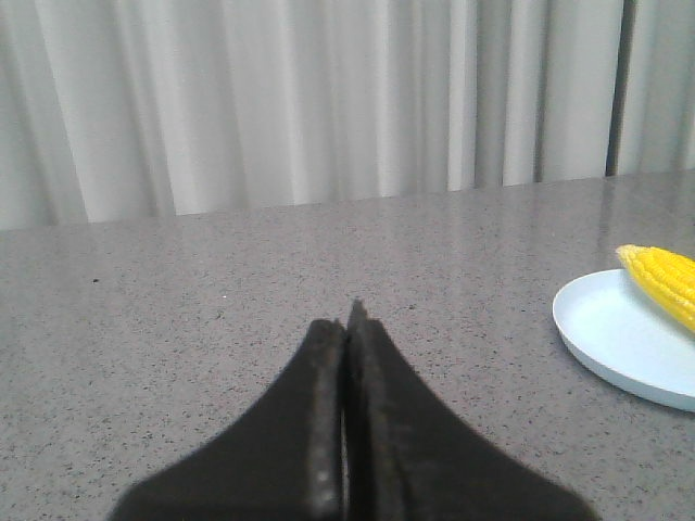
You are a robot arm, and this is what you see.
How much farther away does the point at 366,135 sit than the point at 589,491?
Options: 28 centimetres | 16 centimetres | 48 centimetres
48 centimetres
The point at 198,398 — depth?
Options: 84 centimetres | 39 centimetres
39 centimetres
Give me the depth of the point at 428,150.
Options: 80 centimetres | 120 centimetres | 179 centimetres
80 centimetres
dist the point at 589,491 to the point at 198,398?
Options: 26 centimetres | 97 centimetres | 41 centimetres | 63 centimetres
26 centimetres
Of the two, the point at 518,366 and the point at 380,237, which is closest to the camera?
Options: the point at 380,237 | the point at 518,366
the point at 518,366
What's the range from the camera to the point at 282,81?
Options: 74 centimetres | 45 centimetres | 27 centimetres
74 centimetres
